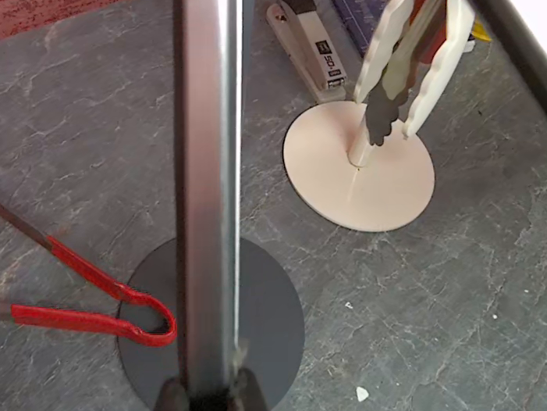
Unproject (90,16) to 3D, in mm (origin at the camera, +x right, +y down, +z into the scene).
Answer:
(-216, -208, 576)

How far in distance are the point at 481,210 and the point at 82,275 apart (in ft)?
1.154

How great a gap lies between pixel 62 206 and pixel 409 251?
300 mm

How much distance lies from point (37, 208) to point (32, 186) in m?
0.023

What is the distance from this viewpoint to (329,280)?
45.3cm

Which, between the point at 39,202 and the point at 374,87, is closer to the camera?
the point at 374,87

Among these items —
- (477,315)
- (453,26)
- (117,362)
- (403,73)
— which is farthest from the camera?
(477,315)

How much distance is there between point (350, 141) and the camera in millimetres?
523

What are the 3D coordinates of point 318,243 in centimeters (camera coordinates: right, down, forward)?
(3.6, 2.6, 46.8)

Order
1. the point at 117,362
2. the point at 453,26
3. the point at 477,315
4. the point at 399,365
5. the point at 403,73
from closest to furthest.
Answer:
the point at 453,26 < the point at 403,73 < the point at 117,362 < the point at 399,365 < the point at 477,315

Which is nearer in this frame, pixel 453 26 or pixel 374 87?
pixel 453 26

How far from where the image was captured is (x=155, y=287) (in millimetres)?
422

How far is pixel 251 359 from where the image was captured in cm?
41.0

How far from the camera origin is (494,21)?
0.264 feet

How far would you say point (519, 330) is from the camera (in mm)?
456

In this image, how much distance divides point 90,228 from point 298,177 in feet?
0.625

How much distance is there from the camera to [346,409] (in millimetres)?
407

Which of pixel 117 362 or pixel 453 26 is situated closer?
pixel 453 26

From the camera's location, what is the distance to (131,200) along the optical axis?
46.3cm

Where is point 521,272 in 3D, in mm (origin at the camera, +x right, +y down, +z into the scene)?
(201, 46, 482)

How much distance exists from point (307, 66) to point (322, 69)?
0.032 metres

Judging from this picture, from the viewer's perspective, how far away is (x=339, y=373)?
0.418 meters

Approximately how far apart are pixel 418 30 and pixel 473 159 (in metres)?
0.253
